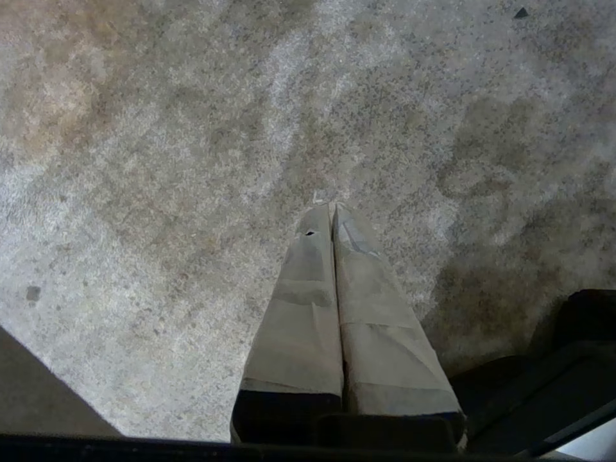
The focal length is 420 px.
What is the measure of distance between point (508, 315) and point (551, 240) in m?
0.106

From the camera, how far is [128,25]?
0.470 meters

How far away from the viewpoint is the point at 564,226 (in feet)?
1.680

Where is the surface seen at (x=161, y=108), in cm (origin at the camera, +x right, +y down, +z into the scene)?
(-17.5, -14.5, 48.7)

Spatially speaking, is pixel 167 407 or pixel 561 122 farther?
pixel 167 407

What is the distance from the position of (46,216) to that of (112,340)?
0.600ft

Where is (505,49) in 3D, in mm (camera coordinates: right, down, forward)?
(220, -203, 474)

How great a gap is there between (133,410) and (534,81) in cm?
65.8

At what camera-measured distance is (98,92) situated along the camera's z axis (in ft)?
1.586

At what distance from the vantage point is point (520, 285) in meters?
0.527

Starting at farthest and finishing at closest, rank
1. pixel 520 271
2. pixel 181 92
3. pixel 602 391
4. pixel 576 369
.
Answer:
pixel 520 271, pixel 181 92, pixel 576 369, pixel 602 391

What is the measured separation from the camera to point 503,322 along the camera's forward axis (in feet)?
1.761

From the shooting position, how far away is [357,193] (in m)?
0.506

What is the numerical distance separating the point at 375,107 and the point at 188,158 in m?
0.230

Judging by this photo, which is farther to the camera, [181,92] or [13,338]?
[13,338]

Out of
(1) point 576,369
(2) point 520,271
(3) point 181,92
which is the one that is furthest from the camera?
(2) point 520,271

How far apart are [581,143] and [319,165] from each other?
0.304 metres

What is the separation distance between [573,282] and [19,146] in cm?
70.7

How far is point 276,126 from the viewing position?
0.491 meters

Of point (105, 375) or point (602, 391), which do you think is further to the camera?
point (105, 375)

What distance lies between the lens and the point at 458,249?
518 mm

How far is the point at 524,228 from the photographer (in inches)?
20.19

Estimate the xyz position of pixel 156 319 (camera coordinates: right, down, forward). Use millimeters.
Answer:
(-201, 118, 537)
